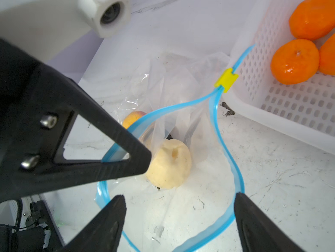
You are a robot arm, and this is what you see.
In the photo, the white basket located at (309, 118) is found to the right of the gripper.
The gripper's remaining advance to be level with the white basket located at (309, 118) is five inches.
